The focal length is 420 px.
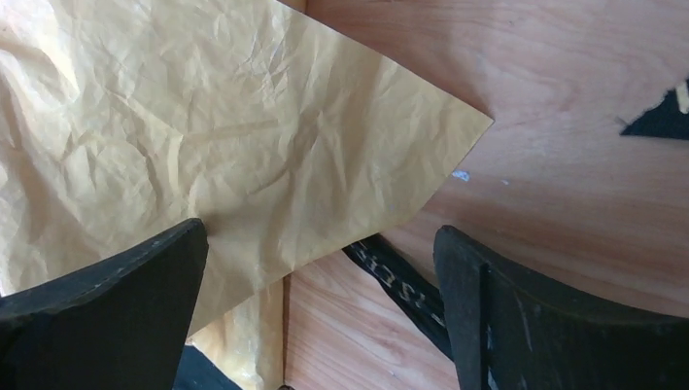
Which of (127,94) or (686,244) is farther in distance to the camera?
(127,94)

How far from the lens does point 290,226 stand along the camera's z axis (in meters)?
0.153

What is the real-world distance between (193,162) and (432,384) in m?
0.124

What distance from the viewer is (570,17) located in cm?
11.4

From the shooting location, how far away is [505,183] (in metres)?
0.135

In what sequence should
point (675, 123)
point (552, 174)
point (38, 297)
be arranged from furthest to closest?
point (552, 174) > point (675, 123) > point (38, 297)

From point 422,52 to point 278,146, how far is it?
0.203 ft

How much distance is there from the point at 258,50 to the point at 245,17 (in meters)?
0.010

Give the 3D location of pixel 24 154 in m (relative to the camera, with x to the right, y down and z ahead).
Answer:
(-0.107, -0.014, 0.136)

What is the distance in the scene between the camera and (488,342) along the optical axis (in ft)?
0.306

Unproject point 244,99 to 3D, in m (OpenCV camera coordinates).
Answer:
(-0.033, -0.031, 0.135)

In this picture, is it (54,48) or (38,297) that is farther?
(54,48)

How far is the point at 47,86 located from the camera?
130mm

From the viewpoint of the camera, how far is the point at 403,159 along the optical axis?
14.8 cm

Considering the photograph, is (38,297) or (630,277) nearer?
(38,297)

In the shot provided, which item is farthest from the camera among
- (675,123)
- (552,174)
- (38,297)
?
(552,174)

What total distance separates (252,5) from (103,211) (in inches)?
3.43

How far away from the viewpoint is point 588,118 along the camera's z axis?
116mm

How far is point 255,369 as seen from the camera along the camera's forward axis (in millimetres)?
222

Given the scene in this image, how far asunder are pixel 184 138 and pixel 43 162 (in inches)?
1.93

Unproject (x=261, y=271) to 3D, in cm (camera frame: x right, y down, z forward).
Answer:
(-3.1, 2.9, 15.8)

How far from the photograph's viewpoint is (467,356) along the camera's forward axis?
0.108 metres

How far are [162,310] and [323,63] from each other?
0.282 feet
